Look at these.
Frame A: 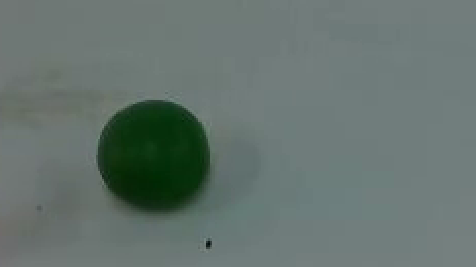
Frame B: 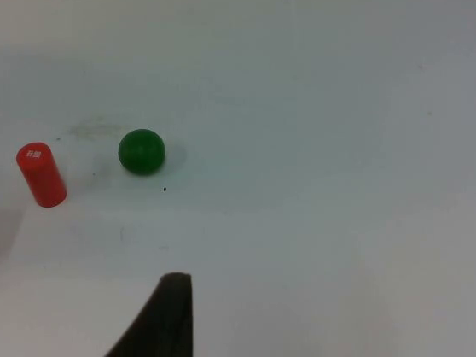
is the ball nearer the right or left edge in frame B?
Left
